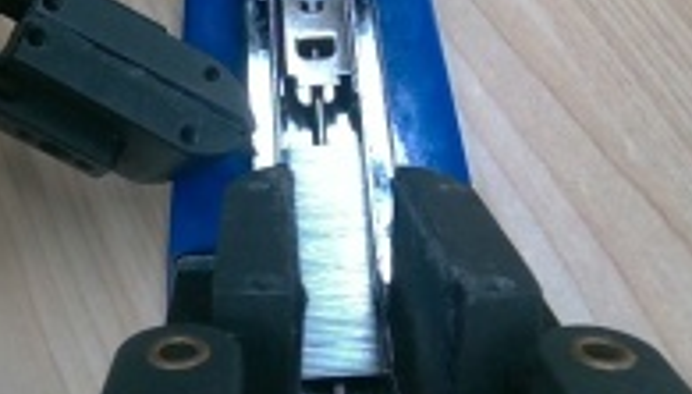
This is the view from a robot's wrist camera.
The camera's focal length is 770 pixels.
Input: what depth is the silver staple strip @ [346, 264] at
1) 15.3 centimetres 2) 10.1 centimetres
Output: 2)
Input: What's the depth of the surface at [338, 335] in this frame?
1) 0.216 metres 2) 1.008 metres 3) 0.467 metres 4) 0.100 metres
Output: 4)
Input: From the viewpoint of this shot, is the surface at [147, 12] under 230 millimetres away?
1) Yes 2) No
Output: 1)
